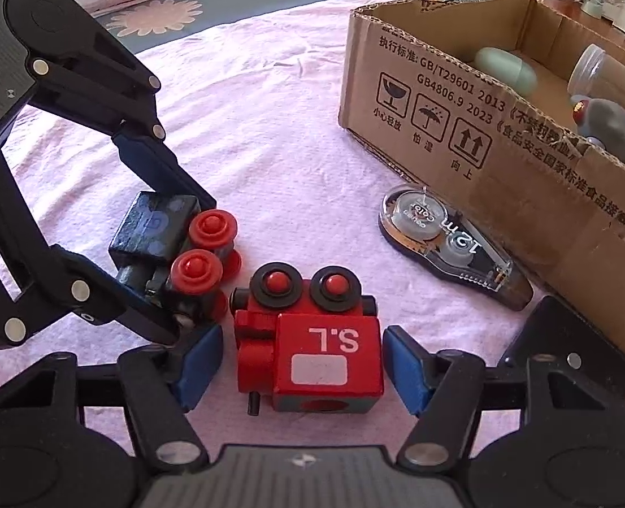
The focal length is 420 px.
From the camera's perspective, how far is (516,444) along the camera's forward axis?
5.5cm

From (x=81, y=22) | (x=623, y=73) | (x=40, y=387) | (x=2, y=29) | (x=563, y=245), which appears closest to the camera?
(x=40, y=387)

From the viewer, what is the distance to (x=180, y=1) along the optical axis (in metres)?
0.56

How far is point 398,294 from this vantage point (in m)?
0.18

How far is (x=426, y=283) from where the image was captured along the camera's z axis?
0.19 metres

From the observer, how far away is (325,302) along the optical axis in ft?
0.46

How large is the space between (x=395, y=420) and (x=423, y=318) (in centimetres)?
4.8

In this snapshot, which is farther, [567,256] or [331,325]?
[567,256]

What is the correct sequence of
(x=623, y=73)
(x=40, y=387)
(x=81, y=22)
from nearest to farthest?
(x=40, y=387), (x=81, y=22), (x=623, y=73)

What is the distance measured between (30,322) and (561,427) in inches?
5.29

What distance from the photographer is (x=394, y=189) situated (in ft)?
0.69

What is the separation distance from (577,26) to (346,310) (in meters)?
0.35

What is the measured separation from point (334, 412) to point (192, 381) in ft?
0.20

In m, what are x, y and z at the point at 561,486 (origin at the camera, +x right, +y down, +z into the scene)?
(0.034, 0.032, 0.044)

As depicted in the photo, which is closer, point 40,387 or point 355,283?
point 40,387

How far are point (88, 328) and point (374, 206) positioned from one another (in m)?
0.15

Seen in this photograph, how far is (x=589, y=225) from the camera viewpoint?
0.497 feet

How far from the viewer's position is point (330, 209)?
0.21 meters

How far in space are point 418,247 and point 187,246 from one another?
10.5 centimetres

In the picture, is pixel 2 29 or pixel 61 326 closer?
pixel 2 29

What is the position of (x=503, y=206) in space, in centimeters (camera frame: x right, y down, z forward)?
(9.1, -2.2, 18.6)

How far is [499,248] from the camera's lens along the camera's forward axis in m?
0.19

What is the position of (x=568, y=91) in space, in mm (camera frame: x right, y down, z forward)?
(221, -136, 292)
